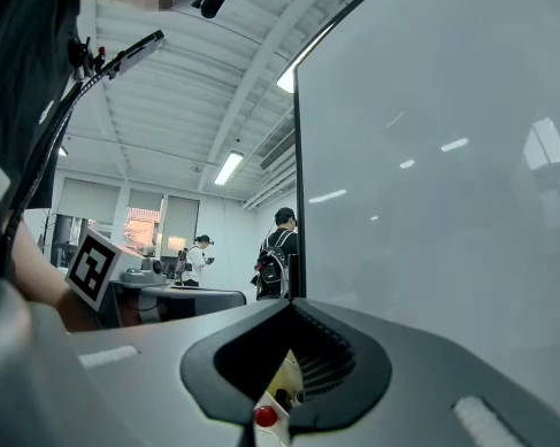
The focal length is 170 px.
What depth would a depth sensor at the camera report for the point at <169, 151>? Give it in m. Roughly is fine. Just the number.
2.6
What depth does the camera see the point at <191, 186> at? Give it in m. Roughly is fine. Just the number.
3.7
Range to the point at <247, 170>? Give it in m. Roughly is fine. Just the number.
3.3
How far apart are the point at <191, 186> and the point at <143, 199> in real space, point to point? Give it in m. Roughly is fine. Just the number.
1.2
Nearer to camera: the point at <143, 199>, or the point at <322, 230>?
point at <322, 230>
